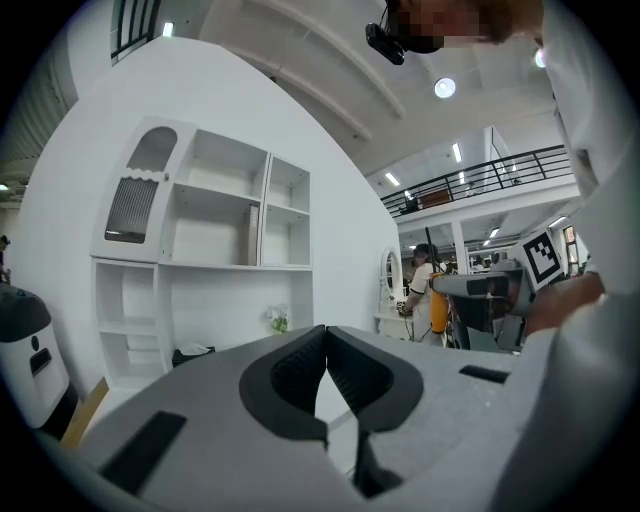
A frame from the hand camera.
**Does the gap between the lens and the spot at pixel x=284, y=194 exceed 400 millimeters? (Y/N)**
Y

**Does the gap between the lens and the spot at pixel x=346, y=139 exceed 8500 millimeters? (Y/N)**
N

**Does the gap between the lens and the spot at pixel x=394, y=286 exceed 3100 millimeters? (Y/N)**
N

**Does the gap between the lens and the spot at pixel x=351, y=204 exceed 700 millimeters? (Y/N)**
Y

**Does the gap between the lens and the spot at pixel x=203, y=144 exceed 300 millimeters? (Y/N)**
Y

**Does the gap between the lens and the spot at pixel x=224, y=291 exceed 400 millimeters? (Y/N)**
Y

